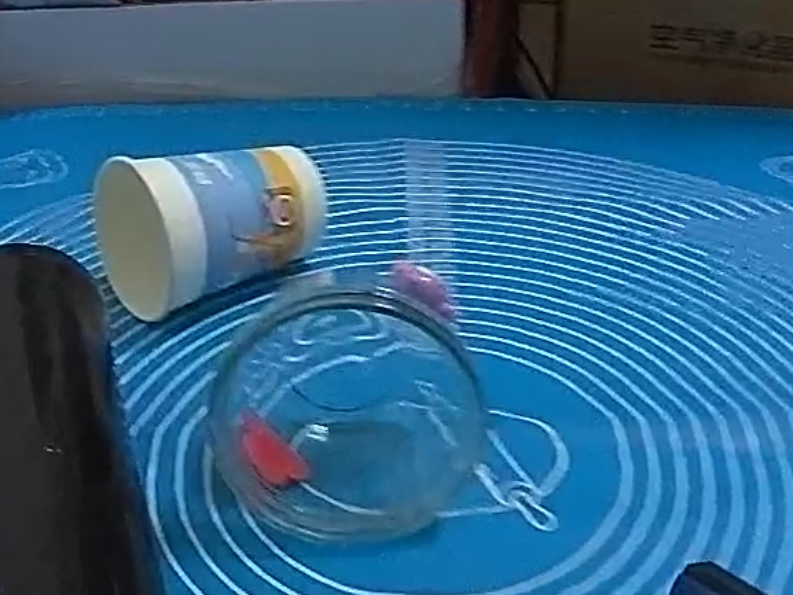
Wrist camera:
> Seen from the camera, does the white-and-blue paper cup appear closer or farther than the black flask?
farther
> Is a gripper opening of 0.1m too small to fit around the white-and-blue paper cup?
nope
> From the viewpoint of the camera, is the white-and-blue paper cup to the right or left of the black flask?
right
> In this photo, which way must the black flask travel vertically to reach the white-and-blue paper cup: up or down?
up
